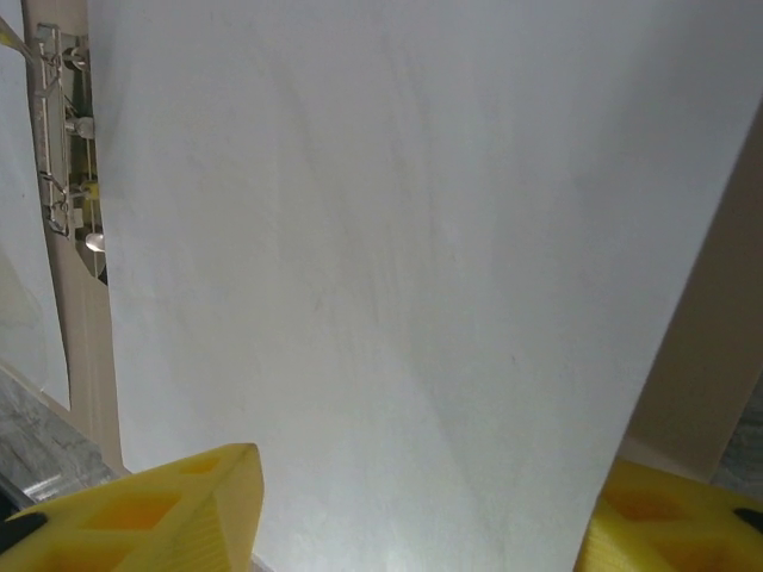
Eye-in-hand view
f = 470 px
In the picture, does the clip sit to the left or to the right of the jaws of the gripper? Left
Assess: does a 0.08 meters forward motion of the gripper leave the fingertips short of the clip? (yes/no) Yes
